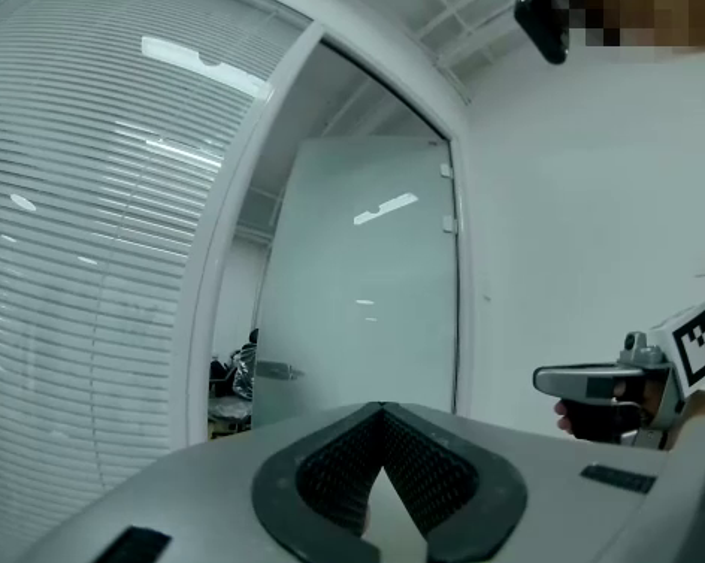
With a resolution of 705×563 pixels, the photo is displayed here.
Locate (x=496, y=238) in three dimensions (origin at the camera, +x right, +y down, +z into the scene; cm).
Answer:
(74.1, -23.6, 102.8)

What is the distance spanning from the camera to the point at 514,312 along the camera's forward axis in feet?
2.848

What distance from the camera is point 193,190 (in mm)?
369

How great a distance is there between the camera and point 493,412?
80.1cm

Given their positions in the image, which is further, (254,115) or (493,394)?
(493,394)

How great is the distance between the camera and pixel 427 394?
28.18 inches

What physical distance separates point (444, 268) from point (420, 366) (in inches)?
16.03

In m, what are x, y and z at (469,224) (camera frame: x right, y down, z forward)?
(0.554, -0.280, 0.982)

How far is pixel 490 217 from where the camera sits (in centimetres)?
108.2

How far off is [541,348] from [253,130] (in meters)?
1.220

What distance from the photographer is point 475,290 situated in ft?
3.000

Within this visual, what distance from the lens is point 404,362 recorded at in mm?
693

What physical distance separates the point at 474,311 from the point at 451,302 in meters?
0.125

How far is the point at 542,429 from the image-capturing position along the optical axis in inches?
24.28

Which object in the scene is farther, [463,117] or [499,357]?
[463,117]

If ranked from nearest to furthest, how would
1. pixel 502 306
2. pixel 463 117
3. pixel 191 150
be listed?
pixel 191 150
pixel 502 306
pixel 463 117

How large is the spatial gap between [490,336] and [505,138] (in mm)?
1211

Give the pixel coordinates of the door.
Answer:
(357,291)
